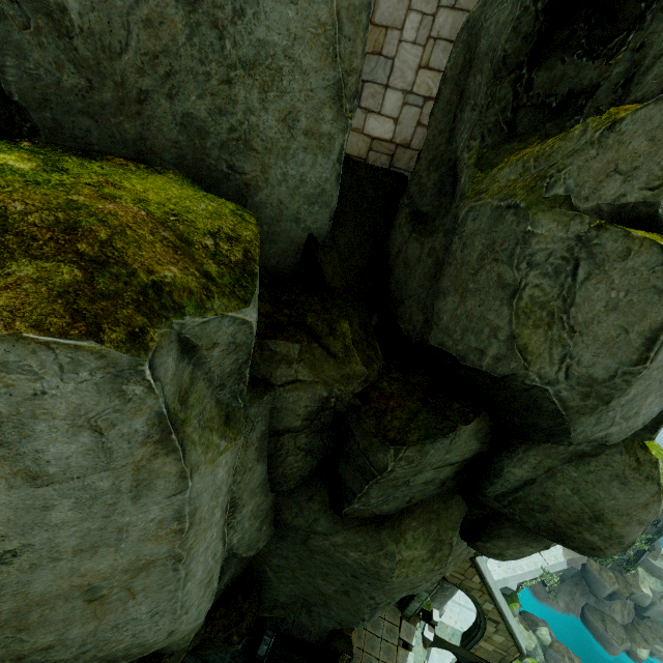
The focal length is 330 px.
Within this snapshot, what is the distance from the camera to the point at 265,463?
3.91 meters

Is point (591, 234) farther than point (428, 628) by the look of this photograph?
No

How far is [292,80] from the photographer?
2877 mm

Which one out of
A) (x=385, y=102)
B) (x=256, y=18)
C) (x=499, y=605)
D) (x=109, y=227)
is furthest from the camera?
(x=499, y=605)

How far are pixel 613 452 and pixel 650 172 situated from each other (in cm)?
312

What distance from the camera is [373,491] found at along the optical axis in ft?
12.8

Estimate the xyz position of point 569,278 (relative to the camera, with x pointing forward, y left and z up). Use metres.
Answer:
(2.60, -1.87, 0.42)

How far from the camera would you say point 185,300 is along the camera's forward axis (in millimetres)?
1958

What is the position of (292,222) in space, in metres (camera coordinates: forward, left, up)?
(3.56, 0.42, 1.17)

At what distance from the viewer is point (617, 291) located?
2436 millimetres

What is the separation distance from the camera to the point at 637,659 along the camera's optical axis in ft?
106

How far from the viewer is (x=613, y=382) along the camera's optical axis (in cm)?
260

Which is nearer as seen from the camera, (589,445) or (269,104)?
(269,104)

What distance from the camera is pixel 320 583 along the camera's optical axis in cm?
587

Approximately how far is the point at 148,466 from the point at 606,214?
355cm

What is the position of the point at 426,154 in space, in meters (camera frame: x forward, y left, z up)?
(4.12, -1.18, 2.20)

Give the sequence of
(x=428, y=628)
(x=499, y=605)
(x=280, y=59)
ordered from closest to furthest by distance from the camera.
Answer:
(x=280, y=59) < (x=499, y=605) < (x=428, y=628)

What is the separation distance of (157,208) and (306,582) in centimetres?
672

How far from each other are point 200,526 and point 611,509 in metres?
4.62

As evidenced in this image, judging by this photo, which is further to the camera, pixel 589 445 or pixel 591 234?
pixel 589 445

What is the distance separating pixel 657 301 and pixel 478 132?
89.9 inches

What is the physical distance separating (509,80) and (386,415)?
340 cm

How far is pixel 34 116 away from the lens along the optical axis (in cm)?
253
